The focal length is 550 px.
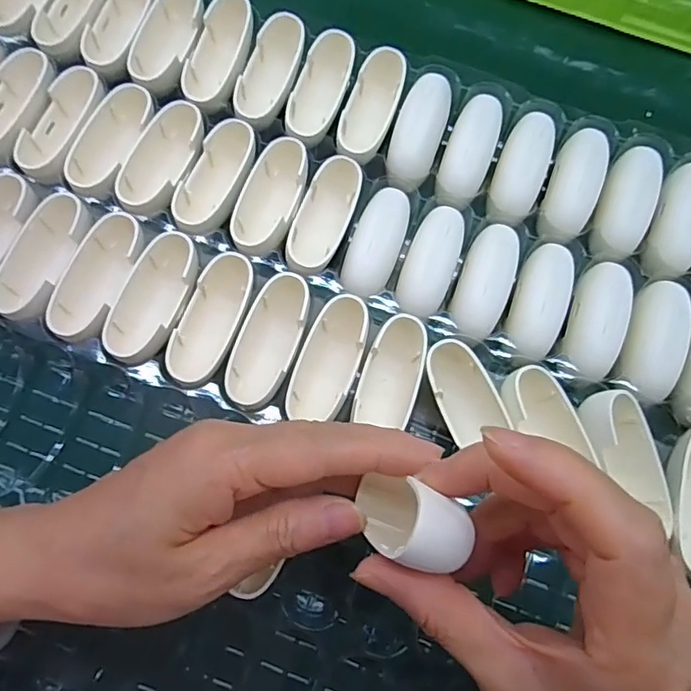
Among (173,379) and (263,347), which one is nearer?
(173,379)

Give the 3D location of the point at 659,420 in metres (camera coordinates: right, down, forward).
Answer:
(0.156, 0.037, 0.274)

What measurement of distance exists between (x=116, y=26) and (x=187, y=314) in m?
0.195

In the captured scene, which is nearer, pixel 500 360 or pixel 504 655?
pixel 504 655

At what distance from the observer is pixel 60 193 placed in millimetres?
284

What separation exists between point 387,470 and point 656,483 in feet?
0.479

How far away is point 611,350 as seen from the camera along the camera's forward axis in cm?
27.8

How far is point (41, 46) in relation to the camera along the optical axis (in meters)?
0.313

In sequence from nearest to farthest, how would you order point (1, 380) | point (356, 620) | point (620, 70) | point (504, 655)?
point (504, 655)
point (356, 620)
point (1, 380)
point (620, 70)

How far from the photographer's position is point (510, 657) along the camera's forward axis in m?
0.163

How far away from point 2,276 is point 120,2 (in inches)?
7.24

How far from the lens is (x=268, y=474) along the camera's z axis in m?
0.183

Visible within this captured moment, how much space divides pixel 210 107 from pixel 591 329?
9.38 inches

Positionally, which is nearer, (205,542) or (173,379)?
(205,542)

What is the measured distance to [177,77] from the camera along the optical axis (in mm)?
312

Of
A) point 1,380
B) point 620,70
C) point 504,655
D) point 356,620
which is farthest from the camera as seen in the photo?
point 620,70

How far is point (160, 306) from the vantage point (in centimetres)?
29.2

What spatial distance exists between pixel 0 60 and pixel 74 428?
21.3 centimetres

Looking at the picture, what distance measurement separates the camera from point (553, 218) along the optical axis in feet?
1.008

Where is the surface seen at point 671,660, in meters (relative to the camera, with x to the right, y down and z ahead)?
(0.080, 0.078, 0.136)

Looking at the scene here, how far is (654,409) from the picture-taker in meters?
0.275

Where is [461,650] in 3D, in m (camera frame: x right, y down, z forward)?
(0.036, 0.093, 0.169)

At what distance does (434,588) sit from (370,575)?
2.1 centimetres
